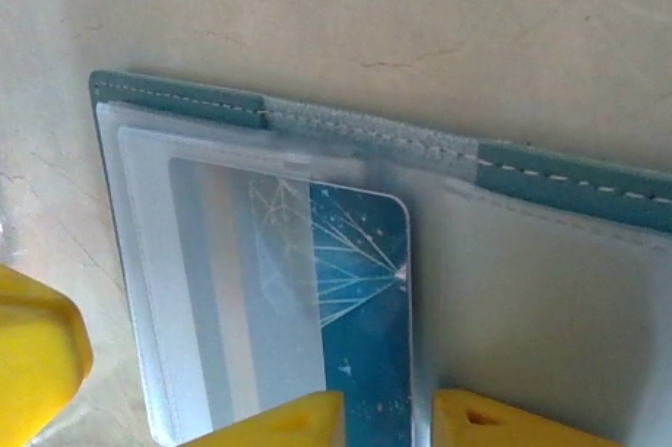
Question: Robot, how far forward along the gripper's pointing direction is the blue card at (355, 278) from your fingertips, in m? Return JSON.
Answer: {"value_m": 0.009}

